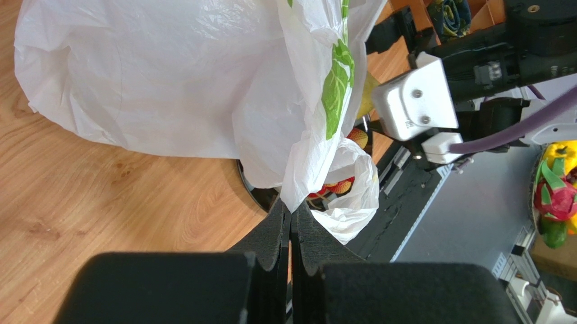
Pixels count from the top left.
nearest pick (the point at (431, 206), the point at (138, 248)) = the point at (138, 248)
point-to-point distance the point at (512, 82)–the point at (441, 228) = 18 inches
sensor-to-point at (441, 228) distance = 24 inches
